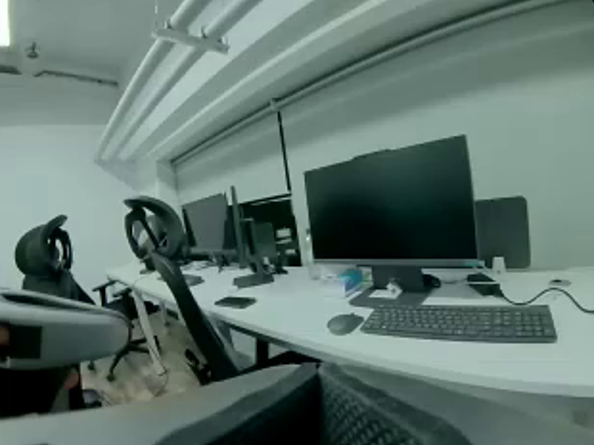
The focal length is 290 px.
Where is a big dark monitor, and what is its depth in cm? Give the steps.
Position in the image: (386, 206)
Opposite edges: (385, 151), (395, 263)
Size in the image = √((395 - 385)² + (263 - 151)²) = 112 px
True size ≈ 31.8 cm
Depth = focal length × true size / size in the image = 290 × 31.8 / 112 = 82.3 cm
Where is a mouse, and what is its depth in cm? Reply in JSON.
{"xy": [343, 323], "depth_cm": 69.8}
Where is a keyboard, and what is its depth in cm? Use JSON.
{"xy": [529, 323], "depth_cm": 50.4}
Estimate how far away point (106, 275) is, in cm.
293.2
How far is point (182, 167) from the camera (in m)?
2.868
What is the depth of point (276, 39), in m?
1.385
